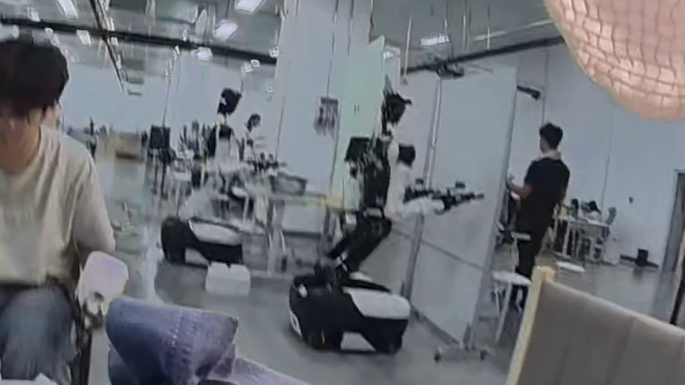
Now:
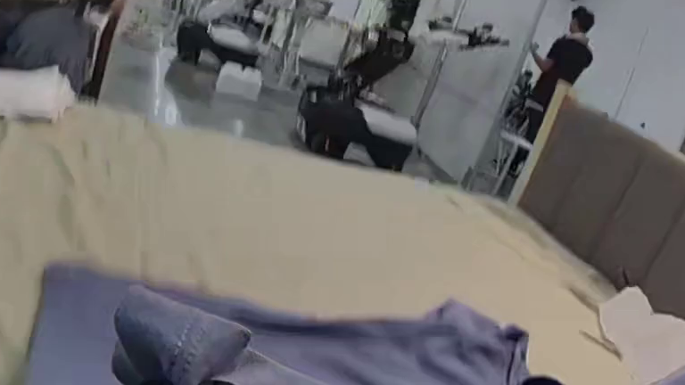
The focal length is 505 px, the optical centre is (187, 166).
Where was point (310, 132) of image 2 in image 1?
[305, 327]
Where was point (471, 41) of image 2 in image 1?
[446, 204]
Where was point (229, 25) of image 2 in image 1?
[210, 219]
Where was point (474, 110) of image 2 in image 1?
[461, 266]
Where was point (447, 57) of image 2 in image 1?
[426, 219]
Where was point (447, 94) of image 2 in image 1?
[433, 250]
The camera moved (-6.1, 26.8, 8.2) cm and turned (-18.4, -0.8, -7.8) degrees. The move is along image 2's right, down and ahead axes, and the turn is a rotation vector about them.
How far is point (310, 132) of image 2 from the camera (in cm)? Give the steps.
Same point in image 1: (305, 327)
Lens distortion: too large to triangulate
Depth by eye: about 285.8 cm
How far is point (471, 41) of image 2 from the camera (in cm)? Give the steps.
Same point in image 1: (446, 204)
Lens distortion: too large to triangulate
Depth by eye: about 250.4 cm
